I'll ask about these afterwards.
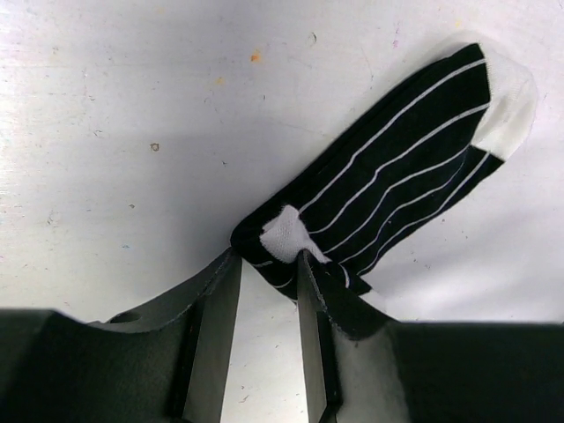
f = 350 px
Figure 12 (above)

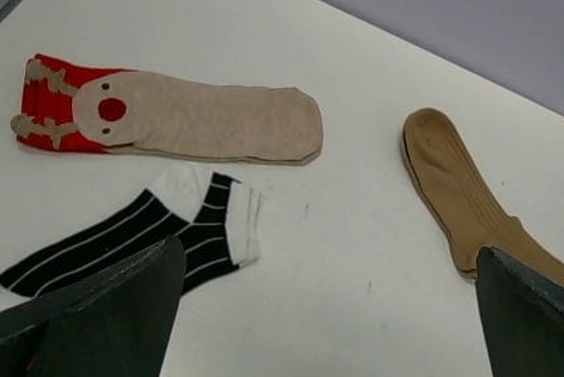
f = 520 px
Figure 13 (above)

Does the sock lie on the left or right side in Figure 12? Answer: Right
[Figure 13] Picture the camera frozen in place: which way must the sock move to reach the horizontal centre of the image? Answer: Right
